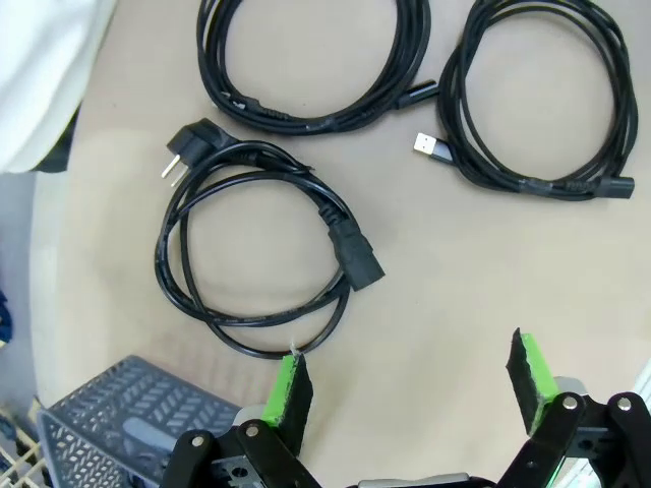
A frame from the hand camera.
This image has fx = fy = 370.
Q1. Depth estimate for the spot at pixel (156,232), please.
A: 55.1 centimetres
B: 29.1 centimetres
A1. B: 29.1 centimetres

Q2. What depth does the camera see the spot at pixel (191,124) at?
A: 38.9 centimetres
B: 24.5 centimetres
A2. B: 24.5 centimetres

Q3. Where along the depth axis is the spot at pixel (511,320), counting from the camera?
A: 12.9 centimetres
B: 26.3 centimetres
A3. B: 26.3 centimetres

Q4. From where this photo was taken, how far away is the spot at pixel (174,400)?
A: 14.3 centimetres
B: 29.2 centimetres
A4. B: 29.2 centimetres

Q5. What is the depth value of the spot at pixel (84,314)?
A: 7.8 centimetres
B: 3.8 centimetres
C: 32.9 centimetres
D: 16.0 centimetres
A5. C: 32.9 centimetres

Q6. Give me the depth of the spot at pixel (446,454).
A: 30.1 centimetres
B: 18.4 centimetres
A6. A: 30.1 centimetres

